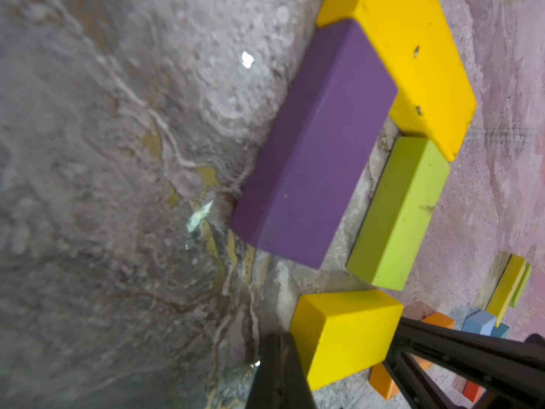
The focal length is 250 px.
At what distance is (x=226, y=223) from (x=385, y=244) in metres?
0.066

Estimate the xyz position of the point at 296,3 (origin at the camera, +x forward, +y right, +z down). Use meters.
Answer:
(0.068, 0.007, -0.052)

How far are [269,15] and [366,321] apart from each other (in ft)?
0.352

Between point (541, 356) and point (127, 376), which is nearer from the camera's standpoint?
point (127, 376)

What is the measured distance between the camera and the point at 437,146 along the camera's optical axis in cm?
10.7

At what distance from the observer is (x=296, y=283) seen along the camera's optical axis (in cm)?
9.6

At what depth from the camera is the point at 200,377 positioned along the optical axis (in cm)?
8.1

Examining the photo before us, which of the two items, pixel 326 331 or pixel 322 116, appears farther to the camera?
pixel 326 331

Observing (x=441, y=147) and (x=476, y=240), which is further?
(x=476, y=240)

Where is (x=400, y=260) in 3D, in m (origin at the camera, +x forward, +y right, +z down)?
(0.108, 0.056, 0.023)

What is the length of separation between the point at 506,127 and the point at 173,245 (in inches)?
10.07

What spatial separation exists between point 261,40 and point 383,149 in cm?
6.9

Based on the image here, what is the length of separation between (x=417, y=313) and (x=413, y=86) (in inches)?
6.27

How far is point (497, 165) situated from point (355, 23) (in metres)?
0.219

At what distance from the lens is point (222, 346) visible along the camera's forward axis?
83 mm

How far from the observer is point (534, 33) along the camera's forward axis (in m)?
0.180

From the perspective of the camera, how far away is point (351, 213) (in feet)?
0.347

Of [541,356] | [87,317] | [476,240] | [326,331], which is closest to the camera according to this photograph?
[87,317]

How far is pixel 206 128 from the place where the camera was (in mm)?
63

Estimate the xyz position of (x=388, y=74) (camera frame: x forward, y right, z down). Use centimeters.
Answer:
(7.4, 3.5, -3.7)

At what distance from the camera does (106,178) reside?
0.178 feet

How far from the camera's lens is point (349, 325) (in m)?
0.097

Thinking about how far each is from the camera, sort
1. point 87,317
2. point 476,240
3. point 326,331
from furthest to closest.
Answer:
point 476,240
point 326,331
point 87,317
